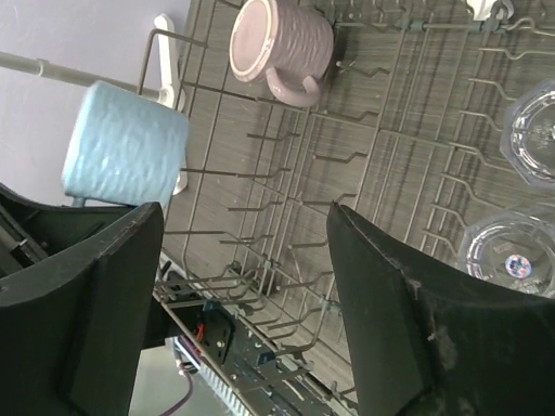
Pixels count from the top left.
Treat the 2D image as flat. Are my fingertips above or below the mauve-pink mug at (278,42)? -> below
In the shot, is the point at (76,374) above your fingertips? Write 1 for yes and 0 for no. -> 0
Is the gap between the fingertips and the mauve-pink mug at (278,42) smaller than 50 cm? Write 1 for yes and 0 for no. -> 1
